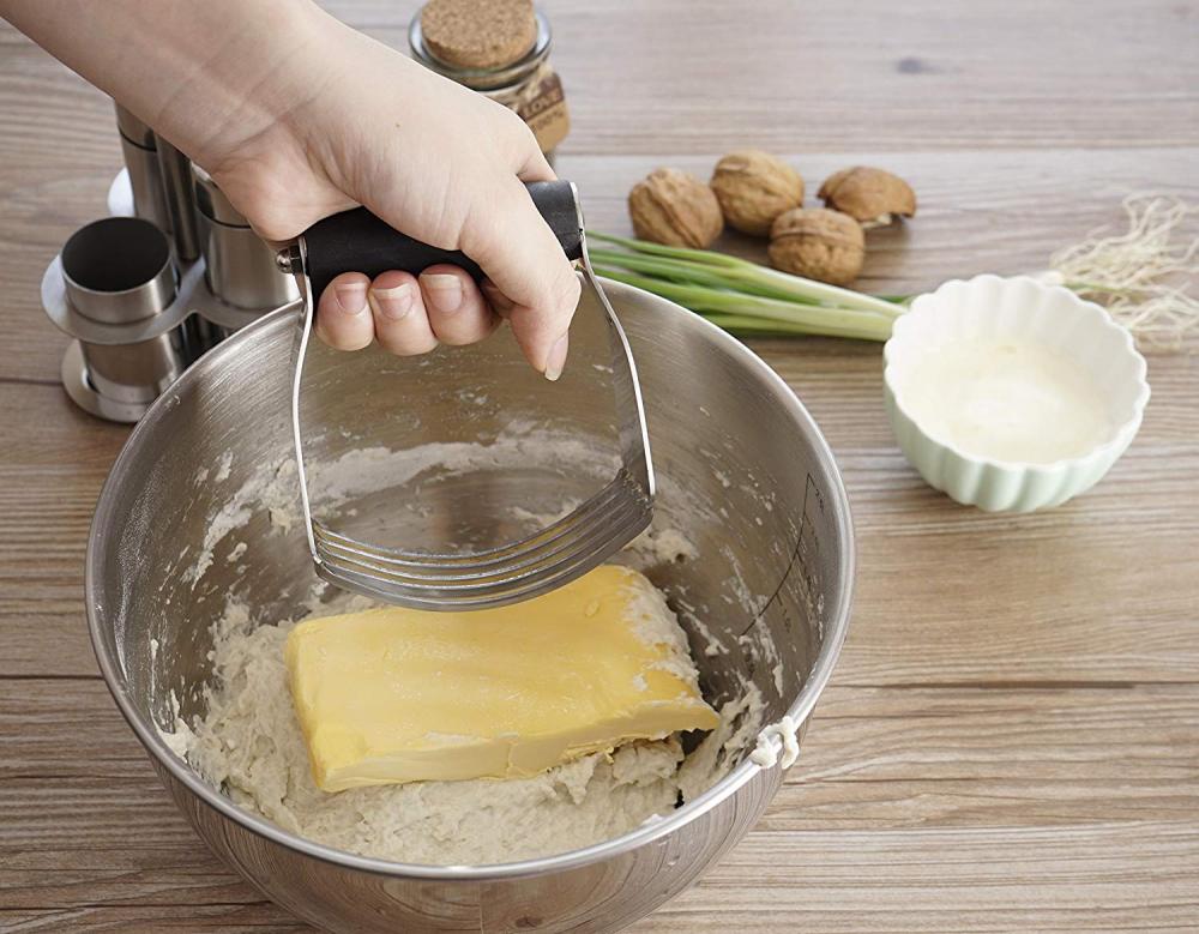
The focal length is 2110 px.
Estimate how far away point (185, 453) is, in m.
0.696
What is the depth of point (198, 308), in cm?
79.6
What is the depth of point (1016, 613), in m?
0.764
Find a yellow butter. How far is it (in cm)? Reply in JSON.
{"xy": [492, 685], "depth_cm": 71.1}
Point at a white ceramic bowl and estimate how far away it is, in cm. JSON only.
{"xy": [1037, 327], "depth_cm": 82.0}
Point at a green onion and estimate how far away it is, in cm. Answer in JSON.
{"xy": [743, 291], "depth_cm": 84.1}
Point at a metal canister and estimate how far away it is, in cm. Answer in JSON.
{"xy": [119, 315], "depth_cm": 78.3}
